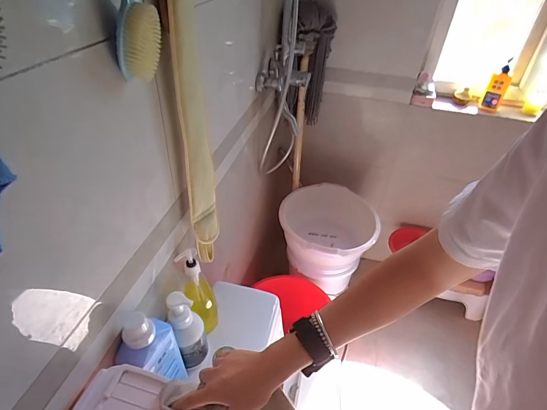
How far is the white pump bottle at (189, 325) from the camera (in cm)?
70.4
